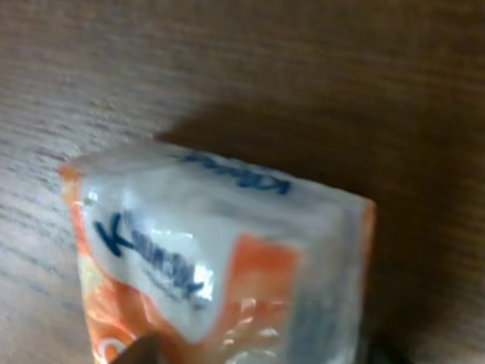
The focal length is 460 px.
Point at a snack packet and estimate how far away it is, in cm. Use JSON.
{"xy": [226, 244], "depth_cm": 6.9}
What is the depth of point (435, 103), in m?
0.074
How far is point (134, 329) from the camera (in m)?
0.086
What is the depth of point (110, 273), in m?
0.085
